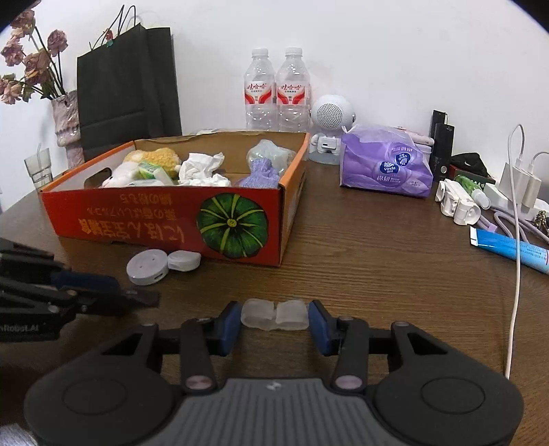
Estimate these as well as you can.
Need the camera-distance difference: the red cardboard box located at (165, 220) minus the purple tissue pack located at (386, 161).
-11.2 cm.
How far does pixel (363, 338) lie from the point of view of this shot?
7.9 cm.
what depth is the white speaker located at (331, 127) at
41.8 cm.
